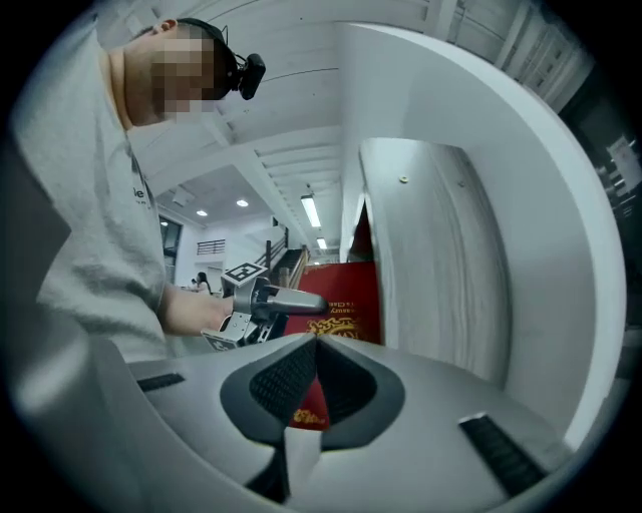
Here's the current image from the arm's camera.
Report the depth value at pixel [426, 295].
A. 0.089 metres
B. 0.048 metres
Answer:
A
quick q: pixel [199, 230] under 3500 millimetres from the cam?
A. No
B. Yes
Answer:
A
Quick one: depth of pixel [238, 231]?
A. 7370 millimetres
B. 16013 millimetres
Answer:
A
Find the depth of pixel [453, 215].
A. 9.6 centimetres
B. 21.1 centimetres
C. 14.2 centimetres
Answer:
A
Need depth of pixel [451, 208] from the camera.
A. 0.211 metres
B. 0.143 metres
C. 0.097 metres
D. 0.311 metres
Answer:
C
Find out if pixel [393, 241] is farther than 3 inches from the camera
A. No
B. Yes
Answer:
B
